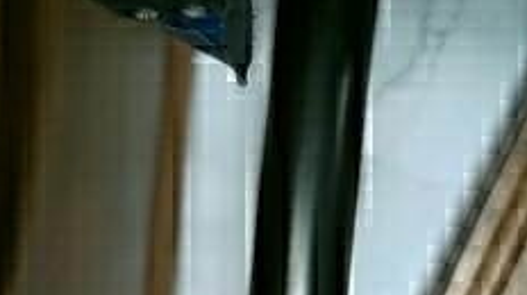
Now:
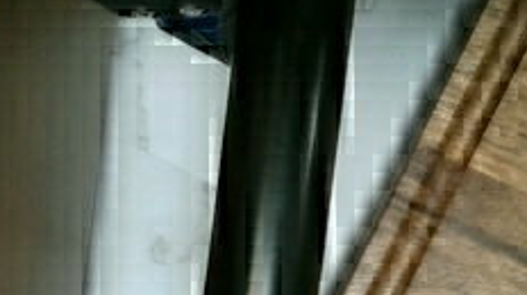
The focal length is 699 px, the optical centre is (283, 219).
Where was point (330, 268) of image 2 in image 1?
[457, 214]
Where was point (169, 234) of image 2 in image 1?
hidden
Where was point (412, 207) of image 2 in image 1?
out of view
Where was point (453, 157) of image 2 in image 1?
out of view
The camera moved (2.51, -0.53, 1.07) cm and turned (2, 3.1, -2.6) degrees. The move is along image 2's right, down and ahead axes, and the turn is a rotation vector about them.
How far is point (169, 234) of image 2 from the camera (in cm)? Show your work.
In image 1: hidden, so can't triangulate
Depth ≈ 20.7 cm
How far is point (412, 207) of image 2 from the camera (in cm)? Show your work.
In image 1: out of view, so can't triangulate
Depth ≈ 19.1 cm
